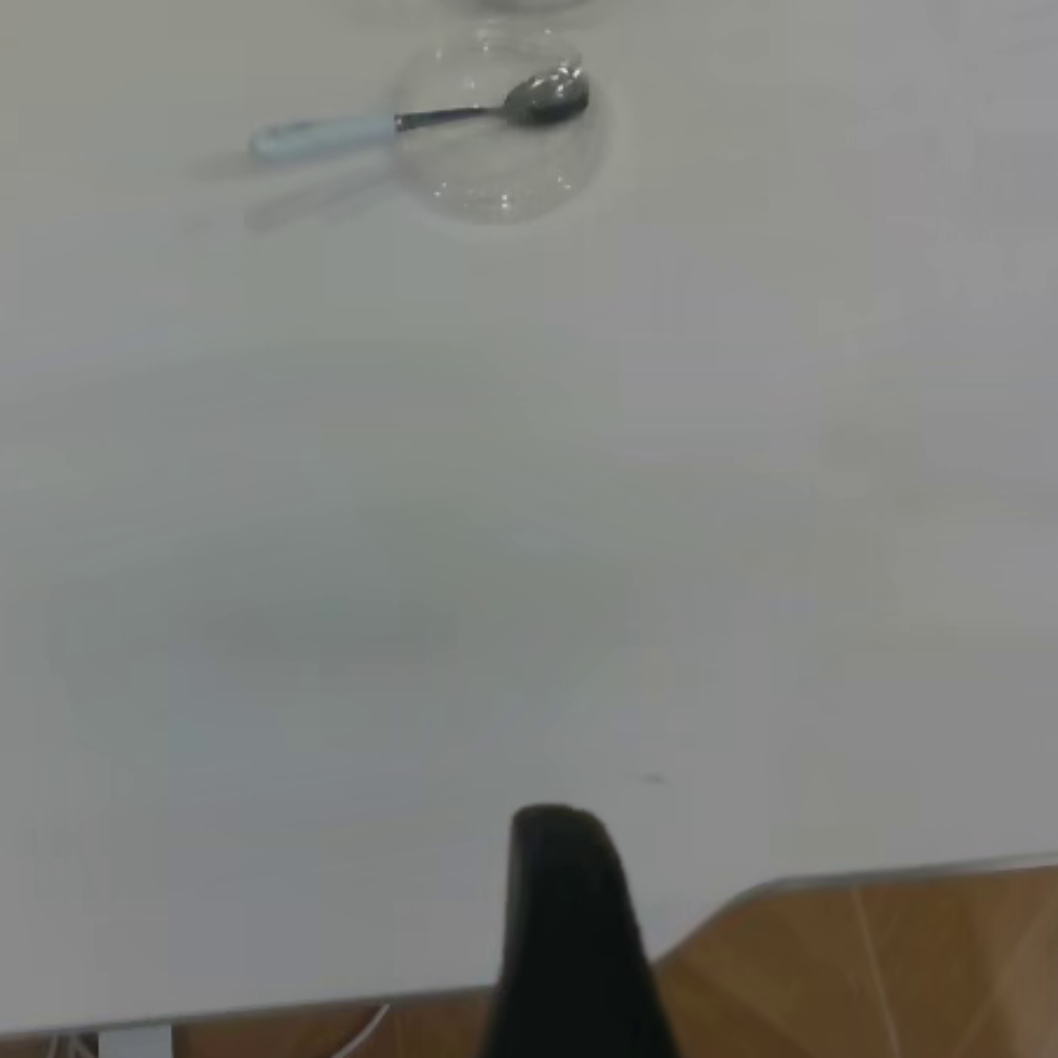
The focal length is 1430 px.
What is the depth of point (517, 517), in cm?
50.1
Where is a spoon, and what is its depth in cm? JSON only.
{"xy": [557, 95], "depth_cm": 57.0}
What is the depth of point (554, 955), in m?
0.10
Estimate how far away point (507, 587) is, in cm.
49.0
